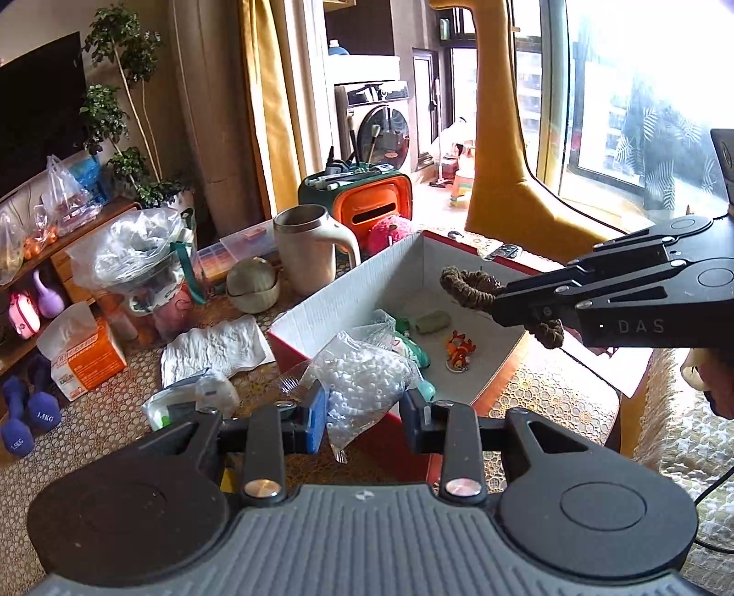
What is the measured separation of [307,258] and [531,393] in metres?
0.372

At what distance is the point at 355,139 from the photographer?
178.1 cm

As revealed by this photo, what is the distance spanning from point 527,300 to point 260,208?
1.730m

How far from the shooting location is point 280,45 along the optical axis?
1250 millimetres

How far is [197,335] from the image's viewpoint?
0.499 meters

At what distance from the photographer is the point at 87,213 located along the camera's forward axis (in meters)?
1.188

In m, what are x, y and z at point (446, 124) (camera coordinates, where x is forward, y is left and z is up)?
(2.603, -0.711, 1.547)

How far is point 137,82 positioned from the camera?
114.1 cm

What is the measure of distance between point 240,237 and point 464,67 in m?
2.655

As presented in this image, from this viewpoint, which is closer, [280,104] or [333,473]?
[333,473]

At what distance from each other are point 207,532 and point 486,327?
47.1 cm

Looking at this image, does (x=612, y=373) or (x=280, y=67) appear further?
(x=280, y=67)

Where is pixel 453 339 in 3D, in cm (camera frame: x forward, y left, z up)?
(44.3, -11.8, -4.5)

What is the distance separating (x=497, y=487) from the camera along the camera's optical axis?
291mm

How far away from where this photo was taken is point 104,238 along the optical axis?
0.370m

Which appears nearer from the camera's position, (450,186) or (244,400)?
(244,400)

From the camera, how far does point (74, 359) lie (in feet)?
1.264

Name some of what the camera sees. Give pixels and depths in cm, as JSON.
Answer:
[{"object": "white cardboard box", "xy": [348, 293], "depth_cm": 42.3}, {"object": "scrunchie", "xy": [473, 281], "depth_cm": 20.7}, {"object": "cluttered worktop", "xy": [115, 399], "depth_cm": 40.8}]
